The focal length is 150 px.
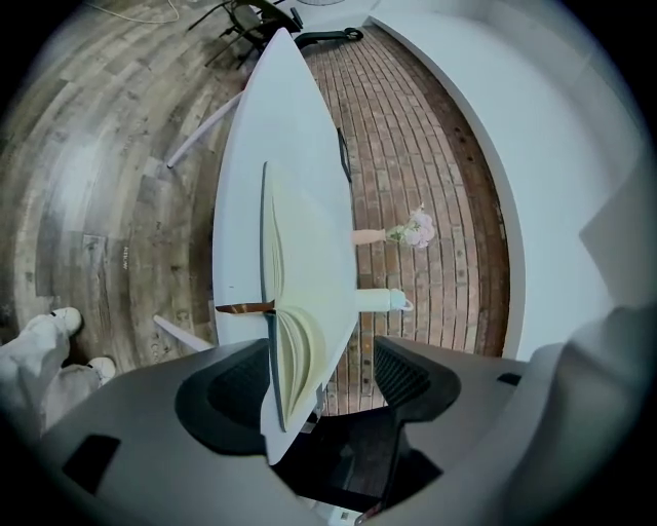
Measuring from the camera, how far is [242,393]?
5.3 centimetres

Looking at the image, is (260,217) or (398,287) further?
(398,287)

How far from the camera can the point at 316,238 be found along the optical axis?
0.835ft

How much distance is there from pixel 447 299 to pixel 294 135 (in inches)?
29.02

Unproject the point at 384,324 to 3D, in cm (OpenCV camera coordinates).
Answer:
(25.1, 26.4, 62.0)

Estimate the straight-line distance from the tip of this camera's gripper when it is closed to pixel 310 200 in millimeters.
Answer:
206

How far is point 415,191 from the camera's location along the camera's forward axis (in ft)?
1.938

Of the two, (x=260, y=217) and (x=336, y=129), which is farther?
(x=336, y=129)

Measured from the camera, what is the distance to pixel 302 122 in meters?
0.225

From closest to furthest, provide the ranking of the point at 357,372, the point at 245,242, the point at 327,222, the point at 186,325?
the point at 245,242, the point at 327,222, the point at 186,325, the point at 357,372

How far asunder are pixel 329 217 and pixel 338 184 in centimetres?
19.7

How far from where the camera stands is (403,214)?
1.991 ft

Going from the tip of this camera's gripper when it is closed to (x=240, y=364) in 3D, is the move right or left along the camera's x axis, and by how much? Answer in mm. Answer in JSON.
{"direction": "left", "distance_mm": 44}

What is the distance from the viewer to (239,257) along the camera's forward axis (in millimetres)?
109

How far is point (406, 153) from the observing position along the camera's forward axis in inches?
23.67

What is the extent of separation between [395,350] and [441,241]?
676 millimetres

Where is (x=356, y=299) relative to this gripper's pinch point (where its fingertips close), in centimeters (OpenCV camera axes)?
(10.3, 7.9, 43.9)

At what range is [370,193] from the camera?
653 mm

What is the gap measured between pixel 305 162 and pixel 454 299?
0.717 metres

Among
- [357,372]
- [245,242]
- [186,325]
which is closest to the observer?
[245,242]

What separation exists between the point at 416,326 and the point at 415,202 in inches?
20.82

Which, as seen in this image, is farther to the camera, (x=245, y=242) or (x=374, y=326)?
(x=374, y=326)

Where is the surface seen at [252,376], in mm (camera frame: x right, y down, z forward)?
(-36, 55, 61)

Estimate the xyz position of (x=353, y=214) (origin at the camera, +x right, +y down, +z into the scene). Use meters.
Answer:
(0.124, -0.221, 0.674)

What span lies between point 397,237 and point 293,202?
0.460 meters

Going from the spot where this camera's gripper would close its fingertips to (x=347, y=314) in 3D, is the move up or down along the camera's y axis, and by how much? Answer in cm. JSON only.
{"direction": "down", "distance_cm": 10.0}

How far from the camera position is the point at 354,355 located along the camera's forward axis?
0.654m
